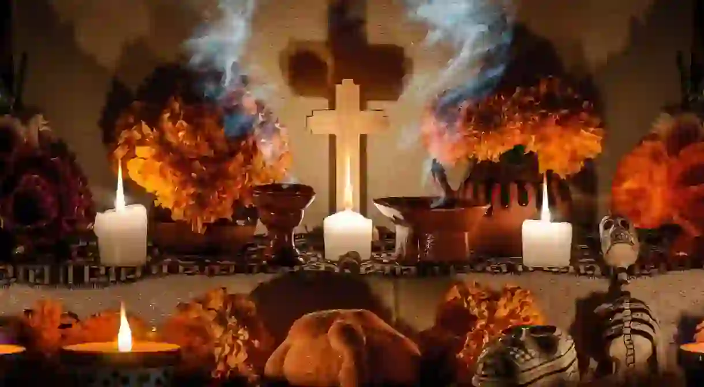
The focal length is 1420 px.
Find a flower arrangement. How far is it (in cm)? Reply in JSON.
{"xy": [517, 127], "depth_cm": 179.7}
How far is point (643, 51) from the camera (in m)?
1.864
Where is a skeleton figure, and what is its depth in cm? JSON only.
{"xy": [629, 336], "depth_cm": 163.8}
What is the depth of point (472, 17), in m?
1.856
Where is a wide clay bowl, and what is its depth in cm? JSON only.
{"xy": [430, 214], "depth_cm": 165.3}
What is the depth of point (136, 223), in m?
1.651
